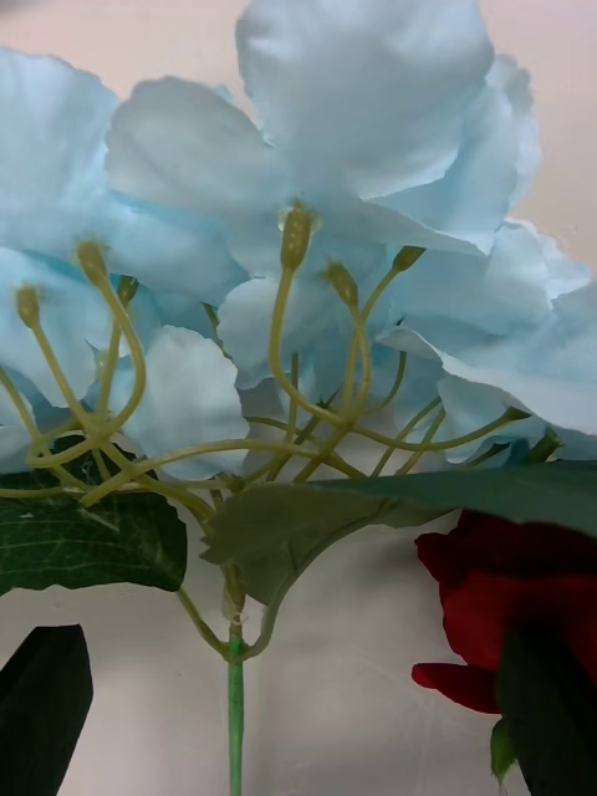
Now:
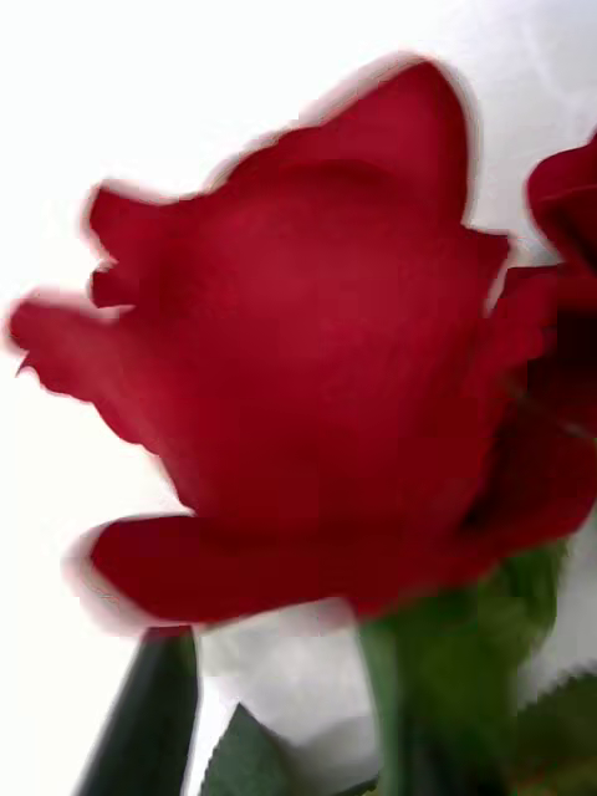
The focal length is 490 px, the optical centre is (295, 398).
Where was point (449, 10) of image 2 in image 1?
out of view
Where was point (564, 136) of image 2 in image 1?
out of view
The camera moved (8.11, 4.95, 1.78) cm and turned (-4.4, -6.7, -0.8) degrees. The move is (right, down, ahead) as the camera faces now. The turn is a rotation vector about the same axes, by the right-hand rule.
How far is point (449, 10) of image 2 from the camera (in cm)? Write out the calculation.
Same point in image 1: out of view, so can't triangulate
Depth by eye ~ 11.6 cm
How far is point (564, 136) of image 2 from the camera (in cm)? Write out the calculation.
Same point in image 1: out of view, so can't triangulate
Depth by eye ~ 11.3 cm
